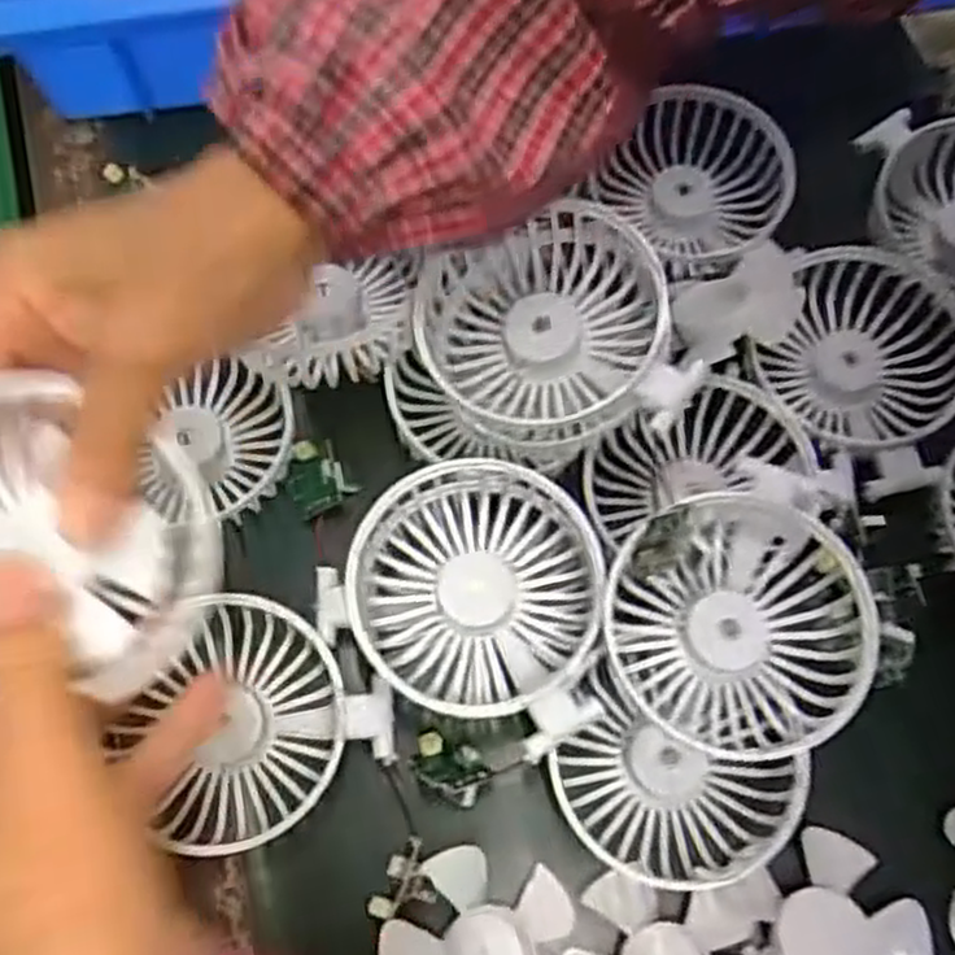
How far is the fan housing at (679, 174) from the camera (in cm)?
45.2
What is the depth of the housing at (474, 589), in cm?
36.1
